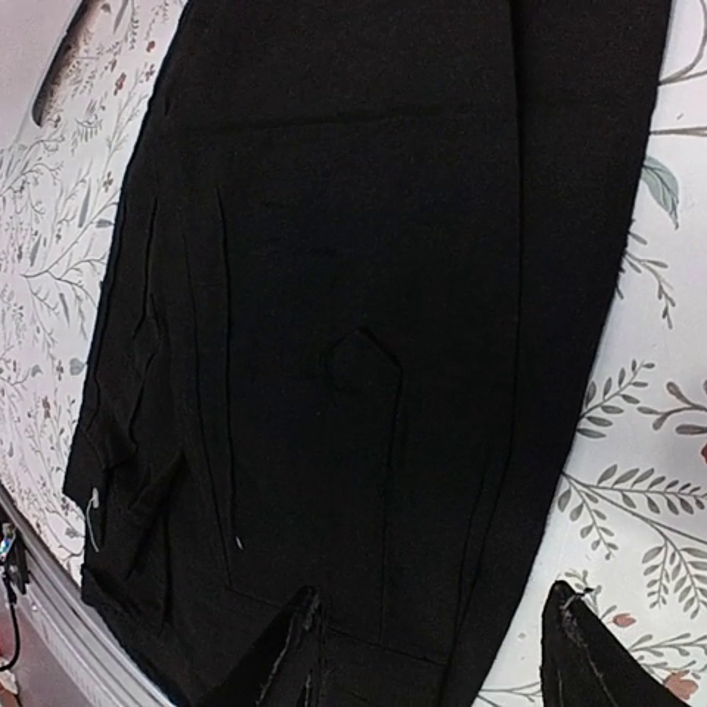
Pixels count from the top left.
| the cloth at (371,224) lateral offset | 19 millimeters left |
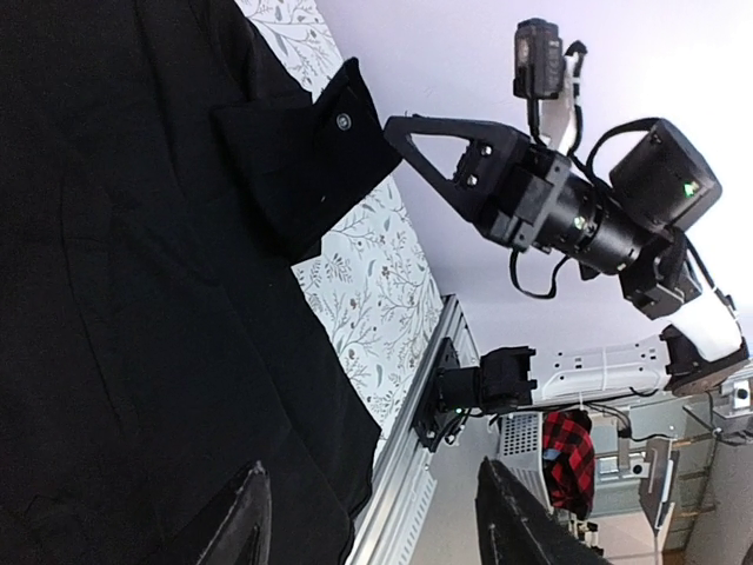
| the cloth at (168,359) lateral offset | 129 millimeters left |
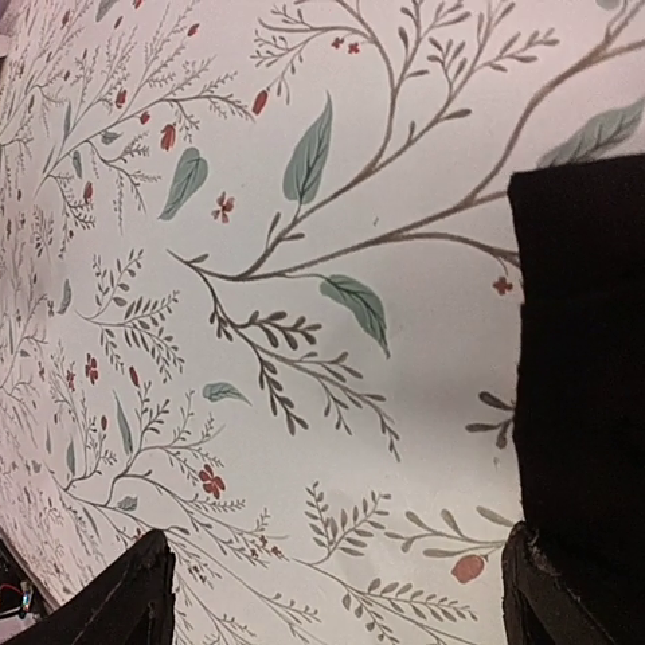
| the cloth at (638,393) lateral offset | 60 millimeters right |
